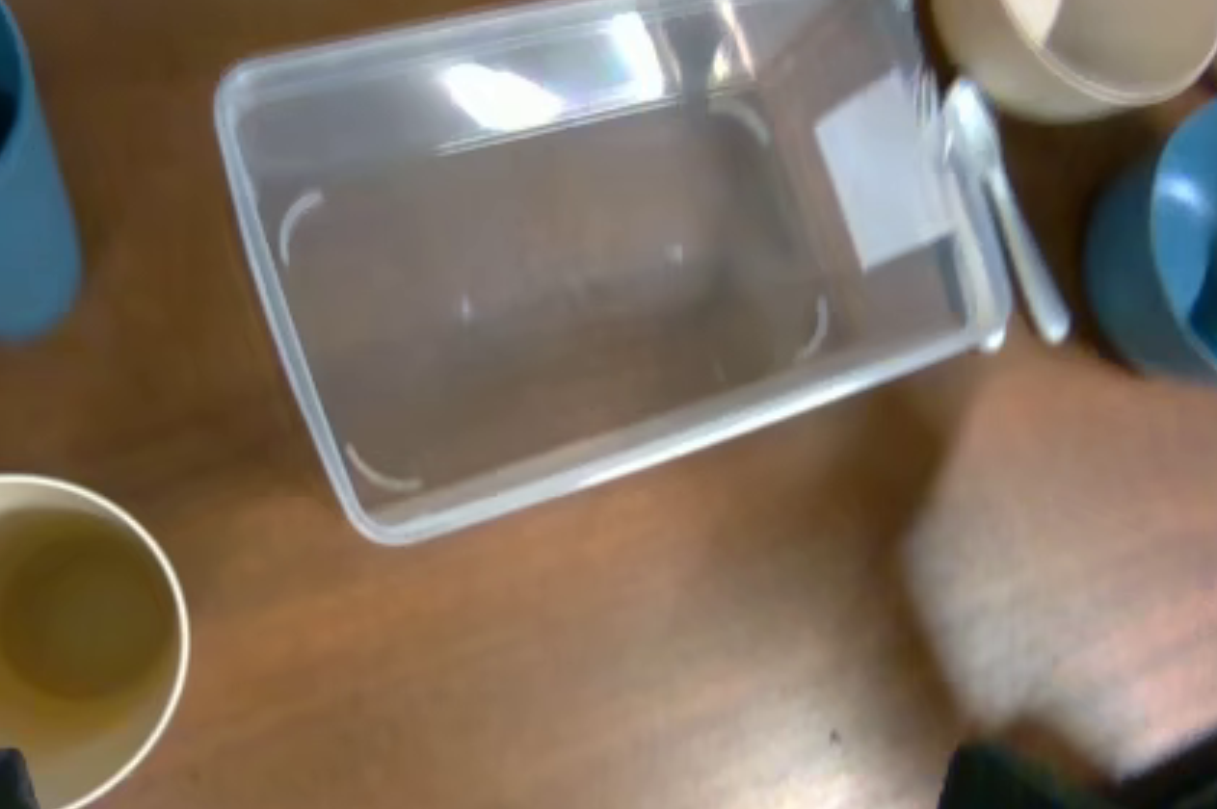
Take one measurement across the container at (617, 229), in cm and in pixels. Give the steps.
Actual size ≈ 18.8 cm
Edges: (543, 0), (687, 452)
Apparent size = √((687 − 543)² + (452 − 0)²) = 474 px
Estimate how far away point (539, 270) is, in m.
0.468
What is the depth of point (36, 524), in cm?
32.7
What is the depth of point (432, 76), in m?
0.382
